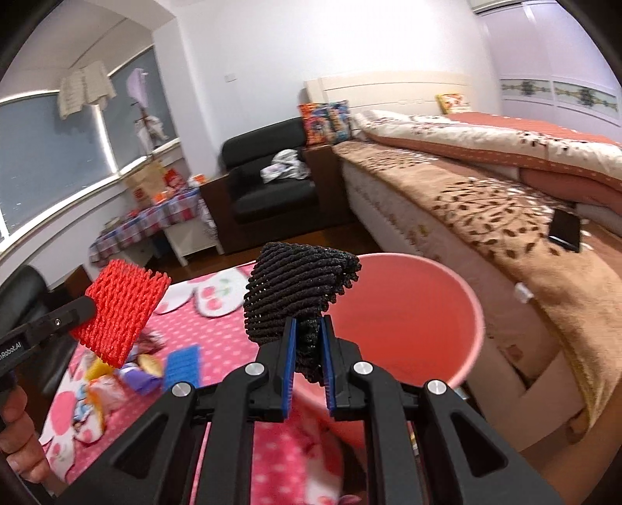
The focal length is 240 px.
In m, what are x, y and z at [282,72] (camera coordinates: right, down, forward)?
(-0.233, -1.663, 1.586)

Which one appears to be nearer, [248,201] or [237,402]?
[237,402]

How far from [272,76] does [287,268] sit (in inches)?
86.93

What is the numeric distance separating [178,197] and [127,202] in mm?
1311

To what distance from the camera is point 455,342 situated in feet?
0.783

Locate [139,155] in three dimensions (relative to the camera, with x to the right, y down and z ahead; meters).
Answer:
(-1.752, -1.116, 1.829)

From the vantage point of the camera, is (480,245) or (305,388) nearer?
(305,388)

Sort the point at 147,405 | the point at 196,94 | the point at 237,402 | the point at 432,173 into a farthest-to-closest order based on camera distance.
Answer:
the point at 196,94
the point at 432,173
the point at 147,405
the point at 237,402

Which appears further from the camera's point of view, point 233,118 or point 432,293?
point 233,118

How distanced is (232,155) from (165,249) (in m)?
1.132

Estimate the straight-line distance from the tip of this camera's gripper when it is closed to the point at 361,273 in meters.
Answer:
0.212

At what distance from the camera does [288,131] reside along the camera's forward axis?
1702mm

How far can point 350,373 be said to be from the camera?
0.075 metres

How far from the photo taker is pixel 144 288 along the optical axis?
16.0cm

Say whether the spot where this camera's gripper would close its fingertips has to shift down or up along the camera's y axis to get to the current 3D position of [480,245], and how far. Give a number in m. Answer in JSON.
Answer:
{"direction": "up", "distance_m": 0.067}

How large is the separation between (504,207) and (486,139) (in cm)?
28.9

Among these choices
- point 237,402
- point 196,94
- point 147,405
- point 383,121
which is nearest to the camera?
point 237,402

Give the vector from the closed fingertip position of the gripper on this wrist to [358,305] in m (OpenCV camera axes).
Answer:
(0.072, 0.027, 0.222)

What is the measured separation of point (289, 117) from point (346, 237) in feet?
4.047

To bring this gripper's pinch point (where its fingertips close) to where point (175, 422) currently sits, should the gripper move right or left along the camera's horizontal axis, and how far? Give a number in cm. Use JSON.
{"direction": "left", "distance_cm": 3.9}

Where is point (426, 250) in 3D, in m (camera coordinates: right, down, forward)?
(0.328, -0.035, 0.612)

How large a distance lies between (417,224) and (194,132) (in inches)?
77.81

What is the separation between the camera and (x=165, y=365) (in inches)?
10.34

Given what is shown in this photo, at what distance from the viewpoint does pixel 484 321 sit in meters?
0.380

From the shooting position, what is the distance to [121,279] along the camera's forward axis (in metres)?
0.153

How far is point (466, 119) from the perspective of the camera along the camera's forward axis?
1.160 m

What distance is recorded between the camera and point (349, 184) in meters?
1.377
